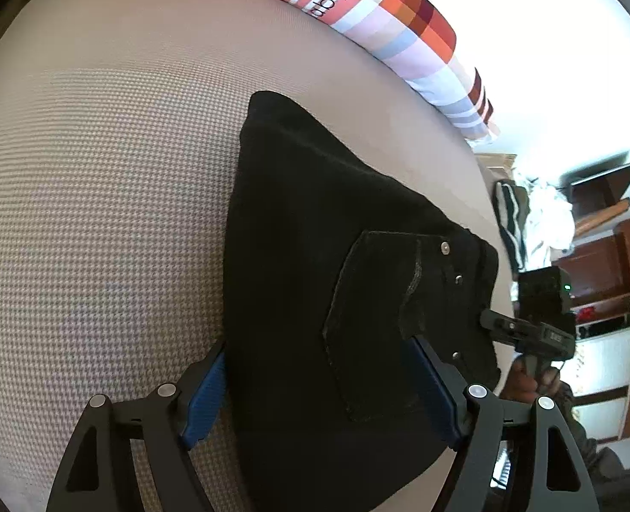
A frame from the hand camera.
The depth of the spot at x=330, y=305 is 122 millimeters.
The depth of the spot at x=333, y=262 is 127 millimeters.
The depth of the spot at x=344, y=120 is 222 millimeters.
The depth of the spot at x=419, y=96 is 421 millimeters.
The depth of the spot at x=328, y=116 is 207 millimeters.
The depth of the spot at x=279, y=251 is 114 millimeters.
